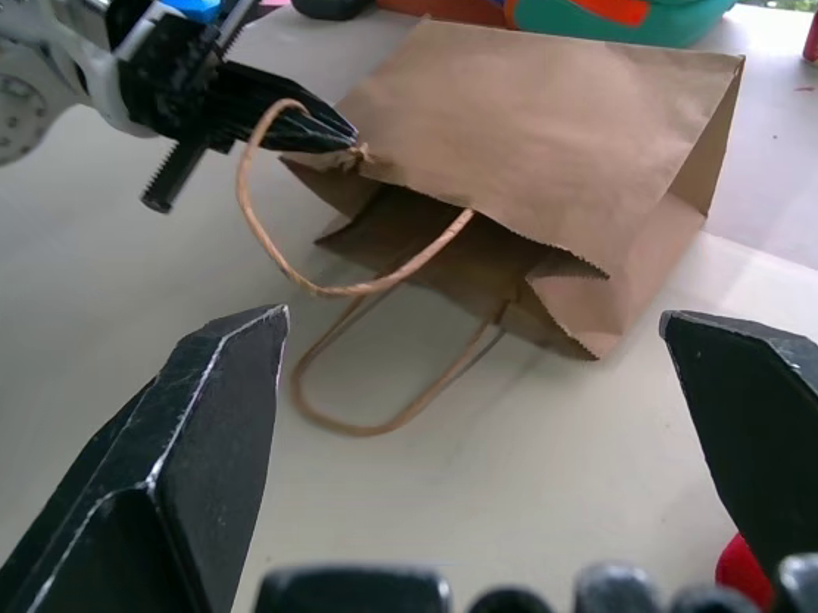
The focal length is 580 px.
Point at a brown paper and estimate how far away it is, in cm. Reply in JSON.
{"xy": [581, 146], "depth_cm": 28.3}
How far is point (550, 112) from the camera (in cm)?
30.1
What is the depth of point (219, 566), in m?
0.068
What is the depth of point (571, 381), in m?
0.275
